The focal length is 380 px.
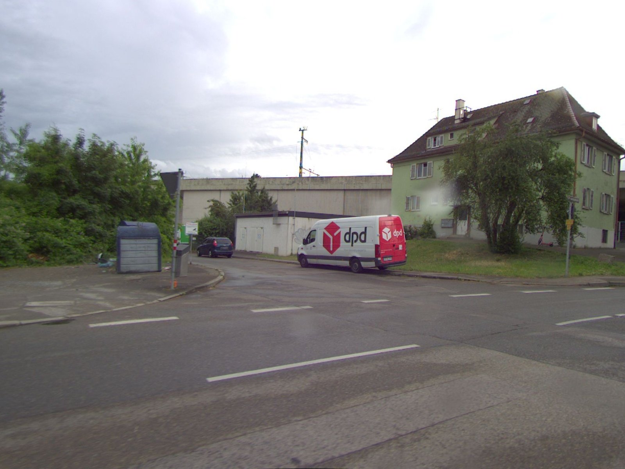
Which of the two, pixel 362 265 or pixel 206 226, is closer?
pixel 362 265

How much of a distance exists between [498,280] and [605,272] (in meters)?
5.06

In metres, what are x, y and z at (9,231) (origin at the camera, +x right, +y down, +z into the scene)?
(-12.41, -0.11, 15.65)

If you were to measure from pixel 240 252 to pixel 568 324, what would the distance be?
2618 cm

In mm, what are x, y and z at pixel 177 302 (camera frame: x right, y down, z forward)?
(-3021, 1460, 8593)

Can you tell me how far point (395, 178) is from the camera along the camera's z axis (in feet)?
125

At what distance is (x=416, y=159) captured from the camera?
1418 inches

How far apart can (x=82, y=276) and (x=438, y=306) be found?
1062 centimetres

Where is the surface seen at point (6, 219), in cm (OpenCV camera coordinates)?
(-1313, -62, 1641)

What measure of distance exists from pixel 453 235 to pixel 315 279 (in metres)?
21.8

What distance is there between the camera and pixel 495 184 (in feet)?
67.1

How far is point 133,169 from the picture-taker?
23955 mm

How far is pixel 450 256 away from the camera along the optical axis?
22993 mm

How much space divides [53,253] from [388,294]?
14664 mm

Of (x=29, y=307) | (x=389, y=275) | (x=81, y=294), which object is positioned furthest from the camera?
(x=389, y=275)

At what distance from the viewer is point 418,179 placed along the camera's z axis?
3571 centimetres

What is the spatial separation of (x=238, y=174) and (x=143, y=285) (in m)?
50.4

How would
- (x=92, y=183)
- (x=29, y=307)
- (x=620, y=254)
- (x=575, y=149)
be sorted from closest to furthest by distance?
(x=29, y=307) < (x=92, y=183) < (x=620, y=254) < (x=575, y=149)

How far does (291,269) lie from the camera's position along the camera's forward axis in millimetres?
17102

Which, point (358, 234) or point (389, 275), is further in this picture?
point (358, 234)

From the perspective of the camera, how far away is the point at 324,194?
5413 centimetres

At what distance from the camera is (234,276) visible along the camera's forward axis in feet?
45.4

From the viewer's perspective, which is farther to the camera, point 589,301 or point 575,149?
point 575,149
